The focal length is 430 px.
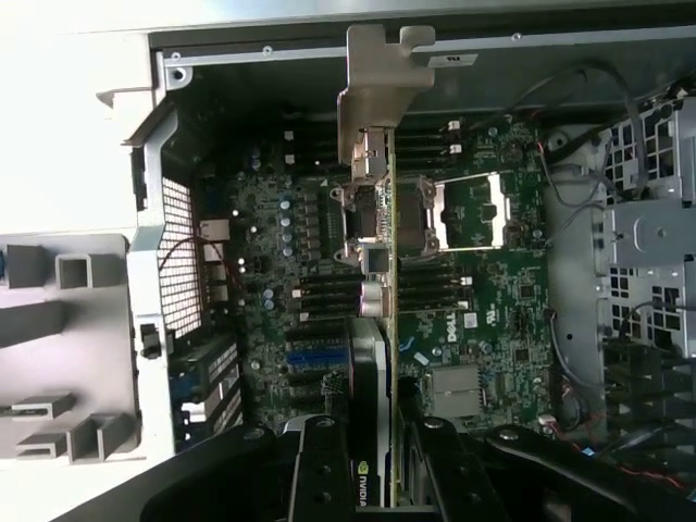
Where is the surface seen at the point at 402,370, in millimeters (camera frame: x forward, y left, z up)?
(391, -51, -95)

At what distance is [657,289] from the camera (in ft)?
1.12

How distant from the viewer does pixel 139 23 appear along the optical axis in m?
0.39

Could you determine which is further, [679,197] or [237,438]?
[679,197]

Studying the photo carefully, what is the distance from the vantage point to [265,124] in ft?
1.22

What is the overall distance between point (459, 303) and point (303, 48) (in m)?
0.24

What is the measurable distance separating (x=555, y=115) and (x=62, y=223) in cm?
47.1

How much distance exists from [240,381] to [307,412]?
0.07 metres

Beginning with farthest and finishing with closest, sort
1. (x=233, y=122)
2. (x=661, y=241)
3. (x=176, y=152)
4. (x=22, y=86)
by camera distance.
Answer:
(x=22, y=86), (x=233, y=122), (x=661, y=241), (x=176, y=152)

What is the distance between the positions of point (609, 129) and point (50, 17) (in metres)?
0.52

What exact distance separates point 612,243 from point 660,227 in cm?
3.7

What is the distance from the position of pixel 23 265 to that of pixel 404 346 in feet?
1.13

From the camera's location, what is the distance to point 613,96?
0.35 metres

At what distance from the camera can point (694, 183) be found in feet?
1.03

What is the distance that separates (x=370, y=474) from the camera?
0.13 metres

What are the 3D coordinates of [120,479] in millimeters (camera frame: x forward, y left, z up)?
(404, 216, -203)

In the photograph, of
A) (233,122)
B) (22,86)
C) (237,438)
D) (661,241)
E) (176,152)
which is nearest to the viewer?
(237,438)

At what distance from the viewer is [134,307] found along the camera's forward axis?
23.3 cm

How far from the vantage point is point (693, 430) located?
1.031 feet

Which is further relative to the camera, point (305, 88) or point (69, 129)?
point (69, 129)

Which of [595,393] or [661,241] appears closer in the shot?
[661,241]

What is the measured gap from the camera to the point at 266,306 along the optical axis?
377mm

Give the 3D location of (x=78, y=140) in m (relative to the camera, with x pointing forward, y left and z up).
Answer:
(0.395, 0.250, 0.117)
